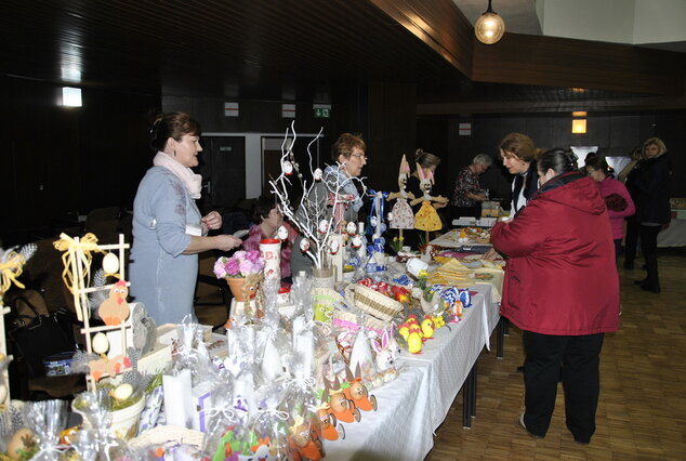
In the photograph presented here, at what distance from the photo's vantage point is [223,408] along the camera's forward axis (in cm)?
135

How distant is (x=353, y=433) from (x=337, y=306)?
79cm

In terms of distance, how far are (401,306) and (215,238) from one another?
2.81ft

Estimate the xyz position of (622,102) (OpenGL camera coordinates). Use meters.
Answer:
(5.14, 2.36, -10.17)

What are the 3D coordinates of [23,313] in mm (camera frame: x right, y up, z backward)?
(-1710, -443, -2961)

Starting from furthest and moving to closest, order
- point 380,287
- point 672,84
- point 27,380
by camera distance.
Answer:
point 672,84
point 27,380
point 380,287

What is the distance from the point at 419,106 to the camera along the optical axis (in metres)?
11.5

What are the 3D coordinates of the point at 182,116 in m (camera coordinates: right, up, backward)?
(-0.72, 0.51, -2.47)

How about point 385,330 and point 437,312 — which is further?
point 437,312

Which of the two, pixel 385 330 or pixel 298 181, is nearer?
pixel 385 330

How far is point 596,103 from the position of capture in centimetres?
1041

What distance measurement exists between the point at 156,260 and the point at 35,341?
1059mm

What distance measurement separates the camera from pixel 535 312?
9.00ft

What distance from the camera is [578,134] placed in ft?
39.1

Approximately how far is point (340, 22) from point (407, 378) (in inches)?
127

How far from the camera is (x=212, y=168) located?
32.6 feet

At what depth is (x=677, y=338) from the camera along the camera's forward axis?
5.08 m

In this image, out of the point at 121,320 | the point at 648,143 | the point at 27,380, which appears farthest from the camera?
the point at 648,143

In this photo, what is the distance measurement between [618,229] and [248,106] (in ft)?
21.5

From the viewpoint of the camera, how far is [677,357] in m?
4.57

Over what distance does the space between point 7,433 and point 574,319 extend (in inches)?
93.3

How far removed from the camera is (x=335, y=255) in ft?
9.64
